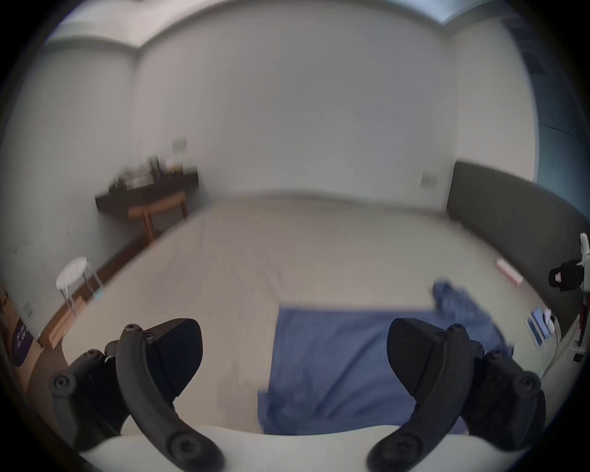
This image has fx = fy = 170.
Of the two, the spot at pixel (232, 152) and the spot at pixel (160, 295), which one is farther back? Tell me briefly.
The spot at pixel (232, 152) is deeper.
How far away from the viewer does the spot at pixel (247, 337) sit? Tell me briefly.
Roughly 34.2 cm from the viewpoint.
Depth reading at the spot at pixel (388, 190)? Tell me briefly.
Looks like 126.4 cm.
